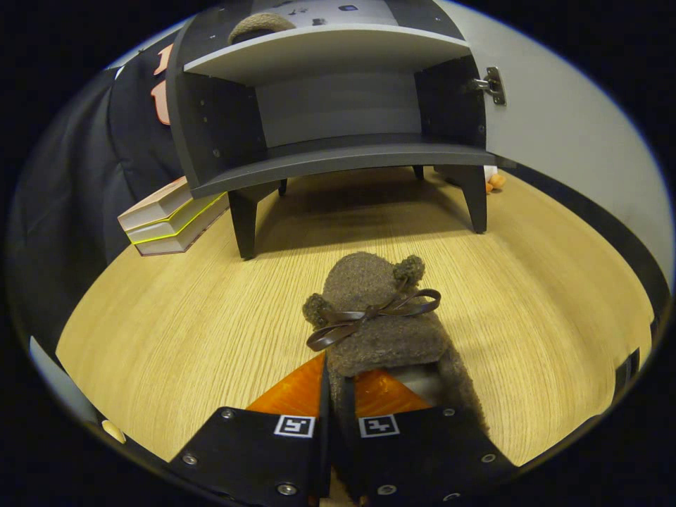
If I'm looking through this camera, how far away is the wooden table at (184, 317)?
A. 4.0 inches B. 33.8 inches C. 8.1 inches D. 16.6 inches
C.
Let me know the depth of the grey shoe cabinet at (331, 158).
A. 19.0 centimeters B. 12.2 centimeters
A.
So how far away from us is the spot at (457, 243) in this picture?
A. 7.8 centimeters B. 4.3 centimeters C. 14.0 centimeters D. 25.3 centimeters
D.
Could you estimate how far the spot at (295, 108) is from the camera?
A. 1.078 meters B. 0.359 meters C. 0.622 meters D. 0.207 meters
B.
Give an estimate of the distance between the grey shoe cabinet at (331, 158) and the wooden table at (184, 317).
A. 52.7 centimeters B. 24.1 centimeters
B.
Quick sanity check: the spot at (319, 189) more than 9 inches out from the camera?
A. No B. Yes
B.
